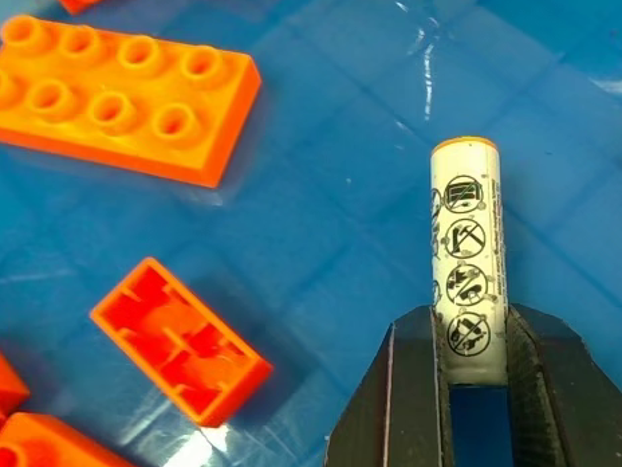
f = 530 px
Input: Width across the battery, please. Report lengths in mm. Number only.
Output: 13
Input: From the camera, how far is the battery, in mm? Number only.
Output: 96
